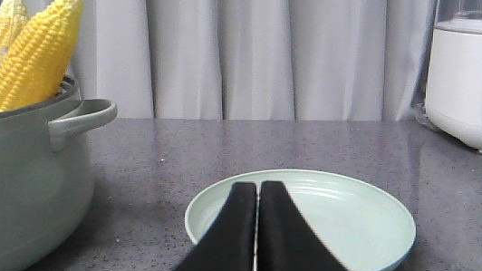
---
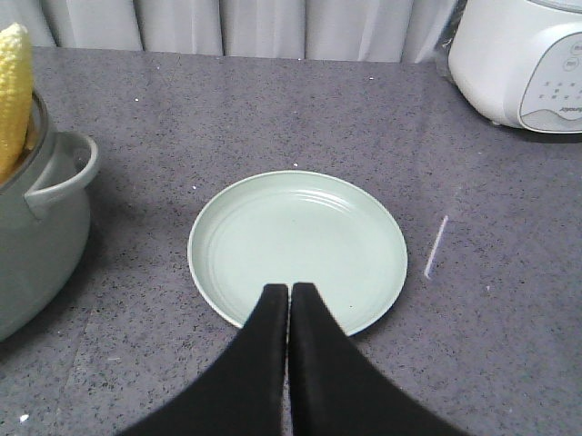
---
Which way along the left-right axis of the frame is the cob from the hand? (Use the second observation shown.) Left
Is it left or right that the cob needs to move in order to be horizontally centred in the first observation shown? Right
